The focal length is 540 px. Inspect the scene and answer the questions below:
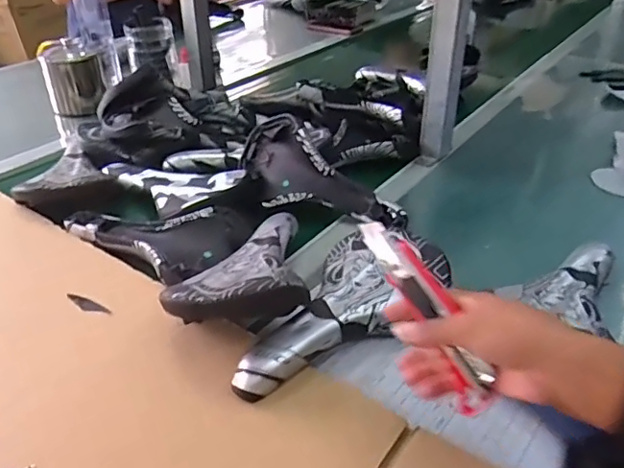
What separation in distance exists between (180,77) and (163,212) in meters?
0.585

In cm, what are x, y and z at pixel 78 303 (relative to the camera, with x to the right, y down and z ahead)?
(-25.1, 7.5, 58.0)

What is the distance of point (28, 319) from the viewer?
554mm

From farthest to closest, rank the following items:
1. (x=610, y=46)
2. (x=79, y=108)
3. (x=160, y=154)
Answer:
(x=610, y=46) > (x=79, y=108) > (x=160, y=154)

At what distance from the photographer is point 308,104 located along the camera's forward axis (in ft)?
3.296

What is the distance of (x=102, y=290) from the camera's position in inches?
23.47

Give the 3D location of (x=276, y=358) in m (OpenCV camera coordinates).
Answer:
(-0.032, 0.108, 0.477)

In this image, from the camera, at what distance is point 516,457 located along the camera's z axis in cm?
47.0

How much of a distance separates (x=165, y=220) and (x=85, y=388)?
0.850 feet

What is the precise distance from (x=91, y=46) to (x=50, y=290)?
27.28 inches

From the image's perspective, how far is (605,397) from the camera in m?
0.324

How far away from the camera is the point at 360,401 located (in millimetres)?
468

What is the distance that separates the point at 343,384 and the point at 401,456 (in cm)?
9.3

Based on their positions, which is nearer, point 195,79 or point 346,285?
point 346,285

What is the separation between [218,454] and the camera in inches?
16.77

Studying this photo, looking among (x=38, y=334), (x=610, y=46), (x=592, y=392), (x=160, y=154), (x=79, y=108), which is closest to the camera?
(x=592, y=392)

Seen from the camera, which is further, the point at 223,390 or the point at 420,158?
the point at 420,158

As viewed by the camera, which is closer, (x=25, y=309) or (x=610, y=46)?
(x=25, y=309)

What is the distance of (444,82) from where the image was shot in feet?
2.758

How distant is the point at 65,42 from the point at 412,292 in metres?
0.922

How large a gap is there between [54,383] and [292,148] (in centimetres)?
42.9

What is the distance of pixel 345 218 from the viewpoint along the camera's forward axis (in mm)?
736

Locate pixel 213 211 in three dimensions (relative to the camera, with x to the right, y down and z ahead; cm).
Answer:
(-12.4, -2.8, 68.0)
